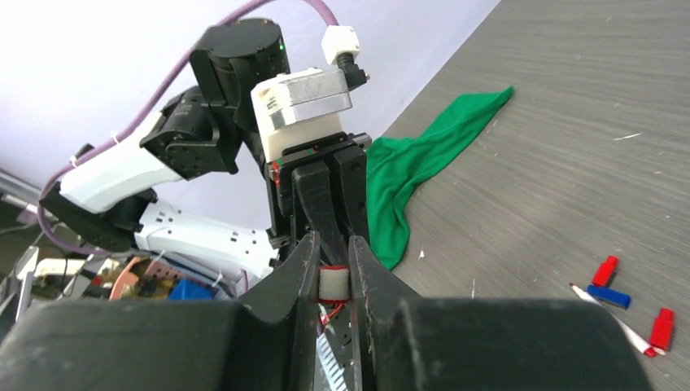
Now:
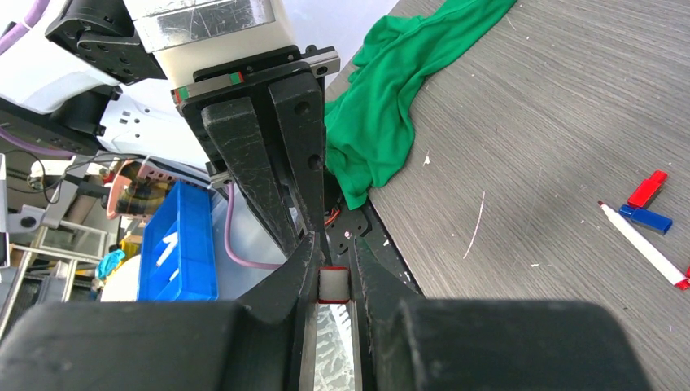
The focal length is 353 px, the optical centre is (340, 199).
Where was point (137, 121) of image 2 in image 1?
[170, 220]
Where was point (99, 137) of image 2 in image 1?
[137, 233]
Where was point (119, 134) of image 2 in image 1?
[154, 231]
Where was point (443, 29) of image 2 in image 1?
[428, 147]
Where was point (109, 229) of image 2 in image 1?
hidden
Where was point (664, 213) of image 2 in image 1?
[622, 291]
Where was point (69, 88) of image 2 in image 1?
[129, 189]
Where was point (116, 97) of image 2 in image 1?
[155, 201]
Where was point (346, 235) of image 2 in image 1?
[350, 325]
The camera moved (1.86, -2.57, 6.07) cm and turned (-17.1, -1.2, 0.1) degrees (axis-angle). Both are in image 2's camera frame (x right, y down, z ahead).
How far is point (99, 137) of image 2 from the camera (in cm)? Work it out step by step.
Match in image 1: (137, 233)
Lens distortion: small
Corrected for the turn = (137, 233) rotated by (17.1, 1.2, -0.1) degrees = (144, 127)
Shift in x = 144 - 99 = 45 px
Pixels from centre = 144 - 340 = -196 px
Depth = (focal length * move right - pixels from centre * move ahead) / shift = (353 * 1.86 - (-196) * 6.07) / 45 = (656.58 - (-1189.72)) / 45 = 1846.3 / 45 = 41.0 cm
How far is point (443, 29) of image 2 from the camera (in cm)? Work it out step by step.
Match in image 1: (428, 147)
Lens distortion: small
Corrected for the turn = (428, 147) rotated by (17.1, 1.2, -0.1) degrees = (445, 30)
Shift in x = 445 - 443 = 2 px, too small to triangulate
Depth by eye: about 48.7 cm
